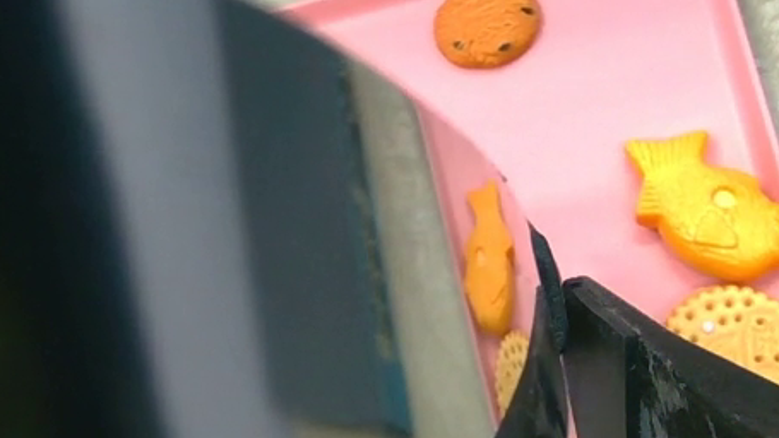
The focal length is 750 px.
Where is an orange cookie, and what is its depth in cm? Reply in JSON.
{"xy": [490, 16], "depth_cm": 30.2}
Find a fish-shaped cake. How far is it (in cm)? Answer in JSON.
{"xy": [721, 223], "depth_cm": 23.8}
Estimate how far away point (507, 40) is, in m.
0.296
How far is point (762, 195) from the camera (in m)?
0.241
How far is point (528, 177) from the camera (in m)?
0.281
